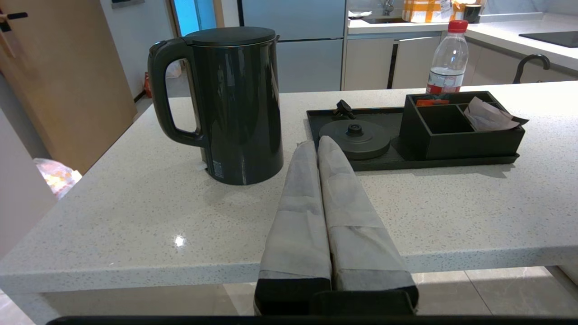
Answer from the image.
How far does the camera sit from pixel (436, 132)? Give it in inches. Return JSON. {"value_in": 22.6}
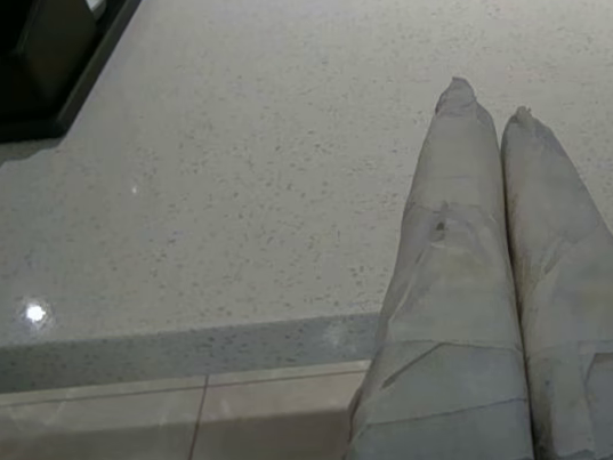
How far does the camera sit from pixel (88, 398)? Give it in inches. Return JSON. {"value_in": 58.6}
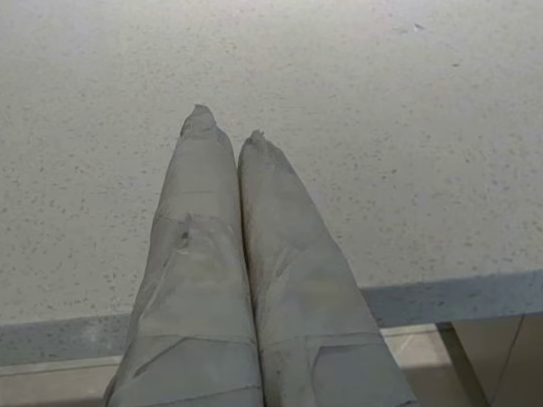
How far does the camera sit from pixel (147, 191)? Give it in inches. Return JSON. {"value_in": 17.6}
